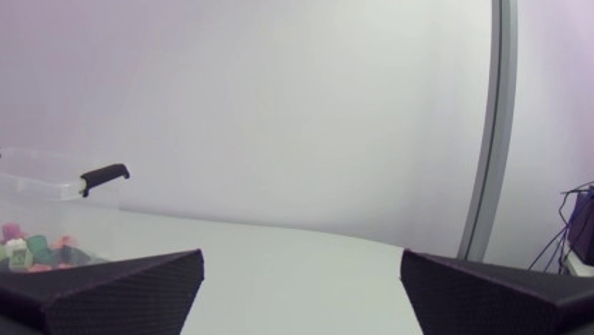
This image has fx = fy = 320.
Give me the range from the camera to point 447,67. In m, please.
0.835 metres
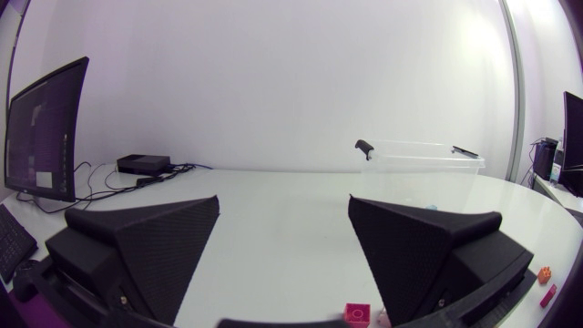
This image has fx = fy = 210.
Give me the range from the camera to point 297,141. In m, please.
0.791 metres
